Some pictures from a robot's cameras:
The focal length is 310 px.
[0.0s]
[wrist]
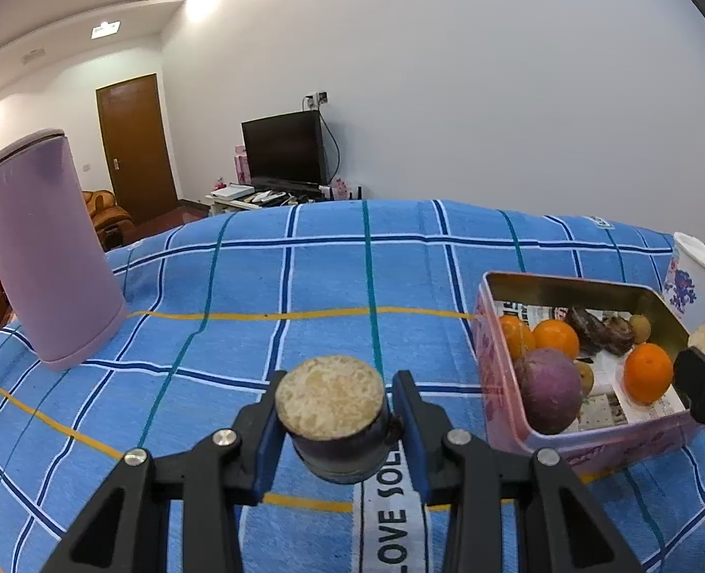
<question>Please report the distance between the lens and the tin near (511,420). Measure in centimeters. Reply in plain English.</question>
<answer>Along the camera's viewing axis, the tin near (511,420) is 12.4 cm out.</answer>
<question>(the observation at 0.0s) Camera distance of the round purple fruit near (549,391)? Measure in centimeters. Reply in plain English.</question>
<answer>The round purple fruit near (549,391) is at a depth of 12.5 cm.</answer>
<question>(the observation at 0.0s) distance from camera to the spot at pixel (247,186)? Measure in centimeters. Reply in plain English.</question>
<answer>The distance between the camera and the spot at pixel (247,186) comes out to 214.5 cm.</answer>
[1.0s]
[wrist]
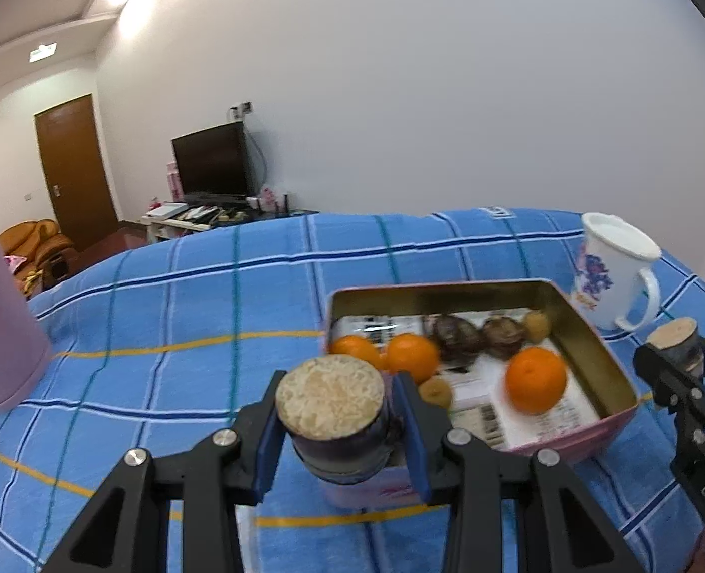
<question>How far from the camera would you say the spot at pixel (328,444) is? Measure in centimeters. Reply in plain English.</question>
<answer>The range from the camera to the spot at pixel (328,444) is 7.9 cm.</answer>
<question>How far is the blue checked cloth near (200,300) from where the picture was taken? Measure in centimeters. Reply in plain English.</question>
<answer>The range from the camera to the blue checked cloth near (200,300) is 27.9 cm.</answer>
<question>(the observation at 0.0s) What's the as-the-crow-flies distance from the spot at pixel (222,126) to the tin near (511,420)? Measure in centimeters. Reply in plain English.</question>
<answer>The estimated distance from the tin near (511,420) to the spot at pixel (222,126) is 298.7 cm.</answer>
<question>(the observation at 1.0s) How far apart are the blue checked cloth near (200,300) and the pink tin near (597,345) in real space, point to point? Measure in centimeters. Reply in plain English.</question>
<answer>A straight line from the blue checked cloth near (200,300) to the pink tin near (597,345) would be 35.0 cm long.</answer>
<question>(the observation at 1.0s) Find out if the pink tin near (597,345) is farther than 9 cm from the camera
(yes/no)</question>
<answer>yes</answer>
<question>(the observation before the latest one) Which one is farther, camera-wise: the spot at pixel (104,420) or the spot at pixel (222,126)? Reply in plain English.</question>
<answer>Between the spot at pixel (104,420) and the spot at pixel (222,126), the more distant from the lens is the spot at pixel (222,126).</answer>
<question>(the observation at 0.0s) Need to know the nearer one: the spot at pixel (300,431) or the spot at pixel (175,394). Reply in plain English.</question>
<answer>Looking at the spot at pixel (300,431) and the spot at pixel (175,394), the camera sits closer to the spot at pixel (300,431).</answer>
